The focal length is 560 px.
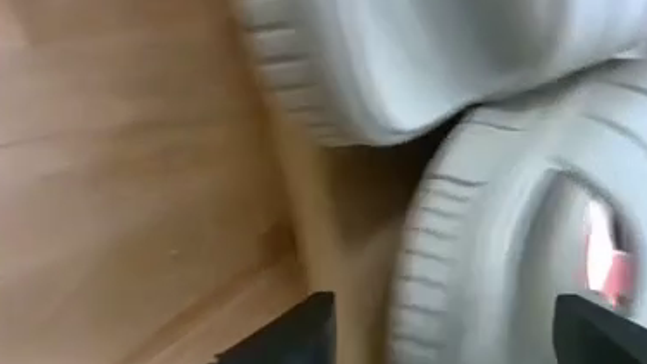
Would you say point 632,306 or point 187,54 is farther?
point 187,54

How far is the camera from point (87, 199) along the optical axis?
13.7 cm

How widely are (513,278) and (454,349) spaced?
0.020 m

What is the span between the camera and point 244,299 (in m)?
0.176

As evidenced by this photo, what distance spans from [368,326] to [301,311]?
0.059 m

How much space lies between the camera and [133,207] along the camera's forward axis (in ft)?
0.482

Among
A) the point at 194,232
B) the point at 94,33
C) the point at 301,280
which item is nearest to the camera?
the point at 94,33

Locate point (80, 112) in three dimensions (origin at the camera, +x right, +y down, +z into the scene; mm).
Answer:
(-55, -15, 136)

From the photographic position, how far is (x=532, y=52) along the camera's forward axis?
0.370 ft

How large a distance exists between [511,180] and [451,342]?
36 millimetres

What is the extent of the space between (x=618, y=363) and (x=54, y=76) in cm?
12.5

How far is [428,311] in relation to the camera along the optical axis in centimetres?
10.9

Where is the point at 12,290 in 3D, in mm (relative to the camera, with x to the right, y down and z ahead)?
(-65, 23, 125)

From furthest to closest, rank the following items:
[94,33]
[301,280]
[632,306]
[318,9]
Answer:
[301,280] > [94,33] > [632,306] > [318,9]

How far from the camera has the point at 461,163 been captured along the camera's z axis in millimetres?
118

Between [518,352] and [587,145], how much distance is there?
0.160 feet

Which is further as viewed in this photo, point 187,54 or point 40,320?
point 187,54

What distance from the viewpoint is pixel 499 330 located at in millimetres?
109

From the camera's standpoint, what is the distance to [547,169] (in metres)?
0.115

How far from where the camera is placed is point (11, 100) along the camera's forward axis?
125 millimetres

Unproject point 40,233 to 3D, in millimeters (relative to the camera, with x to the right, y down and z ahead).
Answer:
(-61, 12, 130)

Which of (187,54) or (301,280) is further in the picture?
(301,280)

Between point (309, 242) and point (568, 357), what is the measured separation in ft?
0.229
